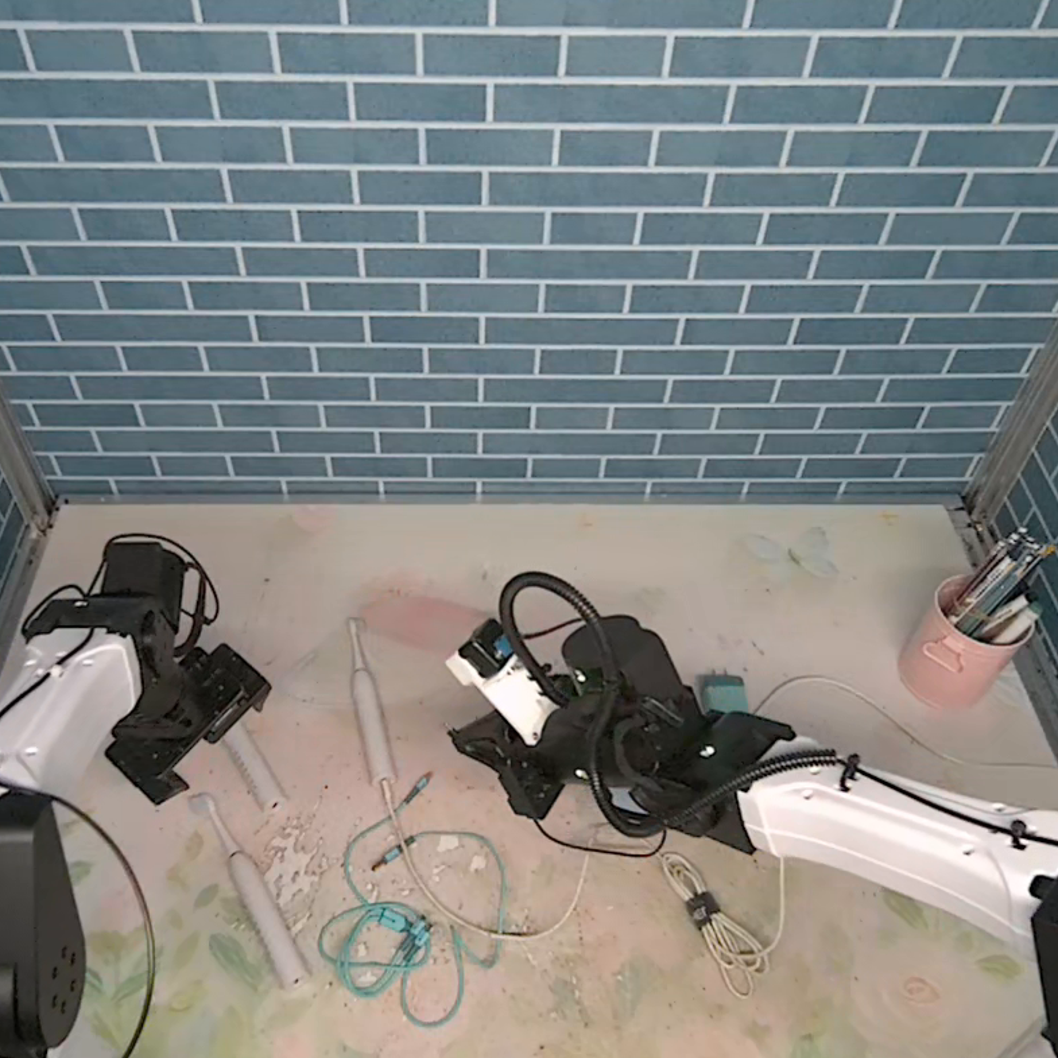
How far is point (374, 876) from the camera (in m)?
0.927
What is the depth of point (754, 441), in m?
1.211
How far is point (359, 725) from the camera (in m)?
1.017
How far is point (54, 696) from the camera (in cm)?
57.1
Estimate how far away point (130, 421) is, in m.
1.183
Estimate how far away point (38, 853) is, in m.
0.463
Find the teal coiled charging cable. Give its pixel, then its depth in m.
(365, 941), 0.888 m
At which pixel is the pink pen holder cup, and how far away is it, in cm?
(940, 666), 100.2 cm
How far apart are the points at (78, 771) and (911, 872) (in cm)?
46.9
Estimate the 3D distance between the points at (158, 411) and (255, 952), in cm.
63.3
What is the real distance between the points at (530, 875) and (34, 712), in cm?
51.8
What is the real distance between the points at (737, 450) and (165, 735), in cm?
77.3
